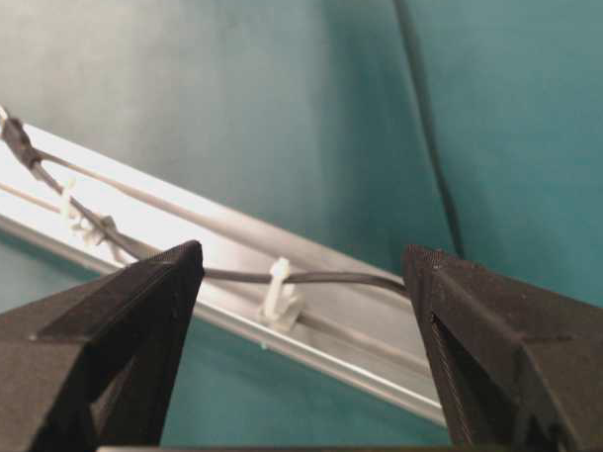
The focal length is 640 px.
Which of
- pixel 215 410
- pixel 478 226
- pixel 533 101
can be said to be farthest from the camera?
pixel 533 101

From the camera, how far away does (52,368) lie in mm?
82

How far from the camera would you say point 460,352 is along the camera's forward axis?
0.128 m

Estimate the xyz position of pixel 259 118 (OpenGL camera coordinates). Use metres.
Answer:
(-0.029, 0.074, -0.446)

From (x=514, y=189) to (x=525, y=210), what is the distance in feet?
0.054

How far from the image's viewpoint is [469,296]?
0.113 meters

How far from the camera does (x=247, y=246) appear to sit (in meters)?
0.366

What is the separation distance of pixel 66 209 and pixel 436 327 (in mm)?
272

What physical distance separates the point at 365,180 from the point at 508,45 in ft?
0.545

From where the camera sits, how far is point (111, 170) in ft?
1.272

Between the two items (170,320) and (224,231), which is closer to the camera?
(170,320)

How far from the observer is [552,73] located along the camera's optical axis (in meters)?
0.470

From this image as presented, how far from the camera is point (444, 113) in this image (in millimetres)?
452

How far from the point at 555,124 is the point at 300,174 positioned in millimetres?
183

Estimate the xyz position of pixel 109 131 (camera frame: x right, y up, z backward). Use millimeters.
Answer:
(-131, 65, -439)

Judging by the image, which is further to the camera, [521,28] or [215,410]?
[521,28]

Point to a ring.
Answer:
(279, 287)

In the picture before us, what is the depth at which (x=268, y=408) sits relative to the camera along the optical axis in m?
0.348
